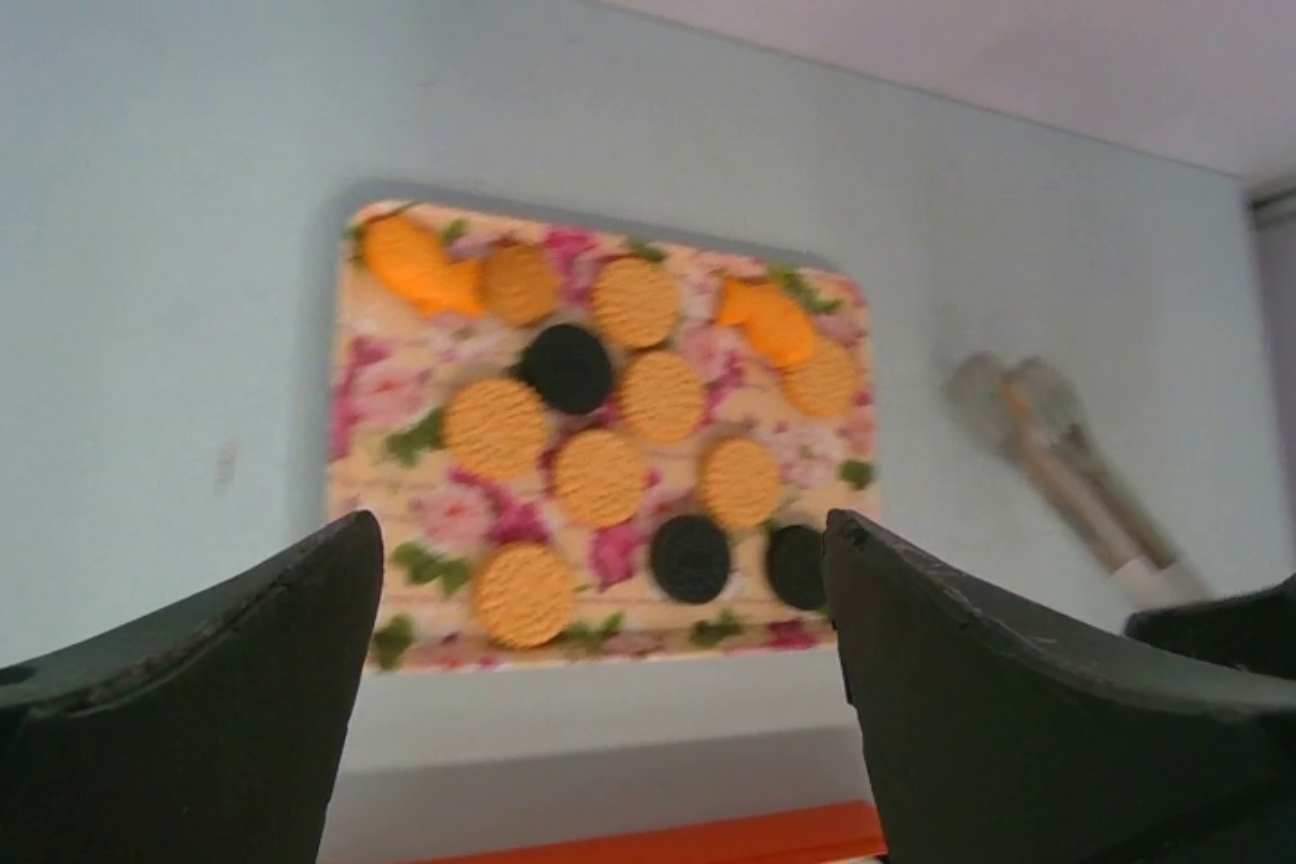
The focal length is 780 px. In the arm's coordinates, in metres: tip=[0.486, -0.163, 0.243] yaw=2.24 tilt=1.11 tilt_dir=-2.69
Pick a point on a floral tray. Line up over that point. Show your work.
Floral tray: at (454, 513)
Going straight down, the gripper lands at: (410, 558)
Error right in the image ≈ 0.020 m
Error up in the image ≈ 0.020 m
Image right, in the arm's axes = (cos(yaw), sin(yaw)) = (cos(2.24), sin(2.24)) = (-0.620, 0.784)
Image up, in the arm's axes = (-sin(yaw), cos(yaw)) = (-0.784, -0.620)
Move = error right * image right + error up * image up = 0.020 * (-0.620, 0.784) + 0.020 * (-0.784, -0.620) = (-0.028, 0.003) m
New position = tip + move = (0.486, -0.163) + (-0.028, 0.003) = (0.458, -0.160) m
Length of the move = sqrt((-0.028)^2 + 0.003^2) = 0.028 m
Lined up already (within 0.02 m)? 0.028 >= 0.02, so no
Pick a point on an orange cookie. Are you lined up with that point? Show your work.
Orange cookie: at (522, 593)
Going straight down, the gripper lands at: (410, 558)
Error right in the image ≈ 0.051 m
Error up in the image ≈ -0.016 m
Image right, in the arm's axes = (cos(yaw), sin(yaw)) = (cos(2.24), sin(2.24)) = (-0.620, 0.784)
Image up, in the arm's axes = (-sin(yaw), cos(yaw)) = (-0.784, -0.620)
Move = error right * image right + error up * image up = 0.051 * (-0.620, 0.784) + (-0.016) * (-0.784, -0.620) = (-0.019, 0.050) m
New position = tip + move = (0.486, -0.163) + (-0.019, 0.050) = (0.467, -0.113) m
Length of the move = sqrt((-0.019)^2 + 0.050^2) = 0.053 m
Lined up (within 0.02 m)? 0.053 >= 0.02, so no
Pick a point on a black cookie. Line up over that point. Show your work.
Black cookie: at (692, 553)
Going straight down, the gripper lands at: (410, 558)
Error right in the image ≈ 0.139 m
Error up in the image ≈ 0.003 m
Image right, in the arm's axes = (cos(yaw), sin(yaw)) = (cos(2.24), sin(2.24)) = (-0.620, 0.784)
Image up, in the arm's axes = (-sin(yaw), cos(yaw)) = (-0.784, -0.620)
Move = error right * image right + error up * image up = 0.139 * (-0.620, 0.784) + 0.003 * (-0.784, -0.620) = (-0.089, 0.107) m
New position = tip + move = (0.486, -0.163) + (-0.089, 0.107) = (0.397, -0.056) m
Length of the move = sqrt((-0.089)^2 + 0.107^2) = 0.139 m
Lined up already (within 0.02 m)? 0.139 >= 0.02, so no
